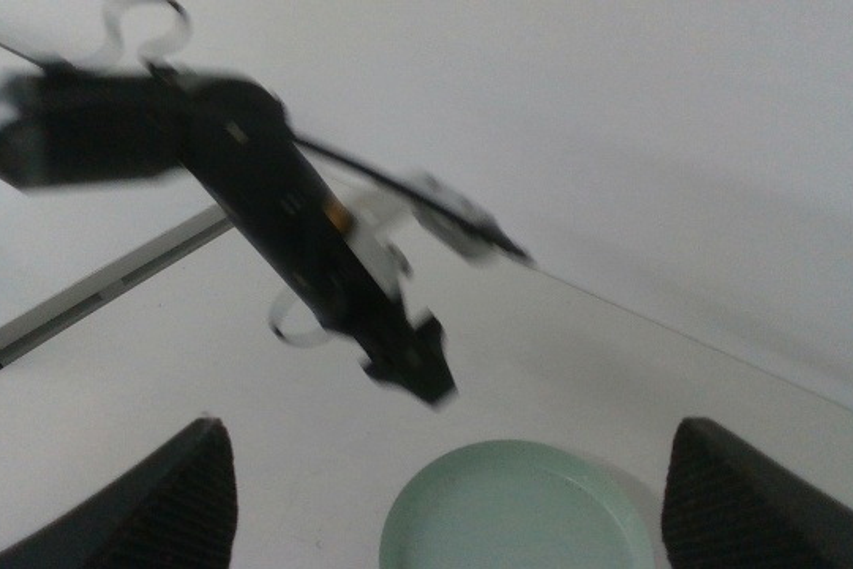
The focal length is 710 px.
Along where the gripper points, the separation between its tips and the green bowl located at (515, 514) is 0.343 metres.
The sideways and vertical offset from the gripper's axis to the green bowl located at (515, 514) is 0.069 metres right and 0.276 metres down.
